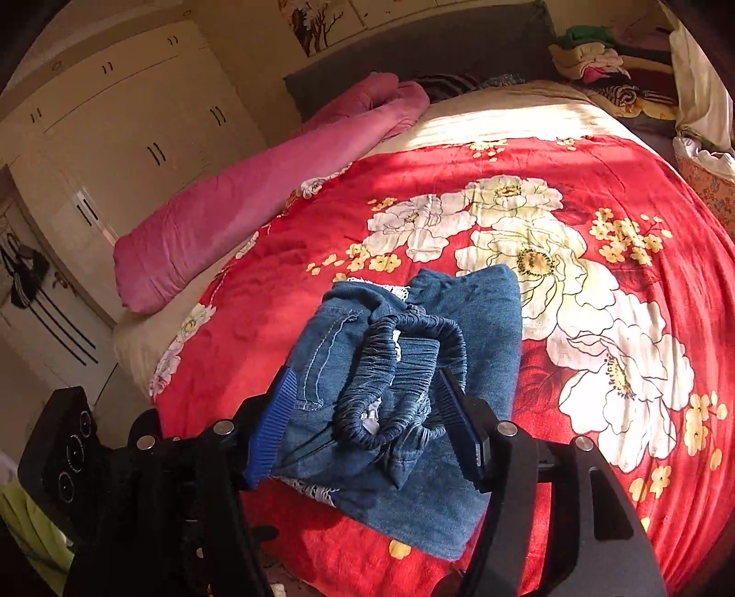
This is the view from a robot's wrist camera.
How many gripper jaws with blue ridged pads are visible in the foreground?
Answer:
There are two gripper jaws with blue ridged pads.
Is the pink rolled quilt at pixel (257, 215) more than 500 millimetres from where the picture was taken?
Answer:
Yes
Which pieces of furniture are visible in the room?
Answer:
A bed and a wardrobe
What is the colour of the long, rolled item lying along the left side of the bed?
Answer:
Pink
